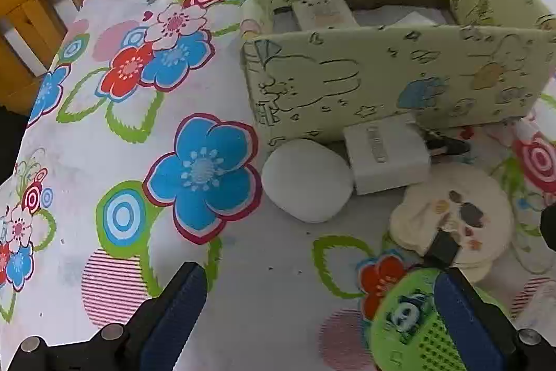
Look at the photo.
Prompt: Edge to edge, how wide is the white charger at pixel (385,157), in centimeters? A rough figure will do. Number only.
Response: 5

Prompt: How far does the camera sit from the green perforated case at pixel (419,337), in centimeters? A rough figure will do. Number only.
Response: 16

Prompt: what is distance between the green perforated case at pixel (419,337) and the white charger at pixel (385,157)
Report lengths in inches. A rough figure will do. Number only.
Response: 4

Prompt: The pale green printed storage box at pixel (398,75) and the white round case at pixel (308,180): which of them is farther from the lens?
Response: white round case

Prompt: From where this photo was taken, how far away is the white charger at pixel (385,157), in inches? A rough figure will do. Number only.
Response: 7

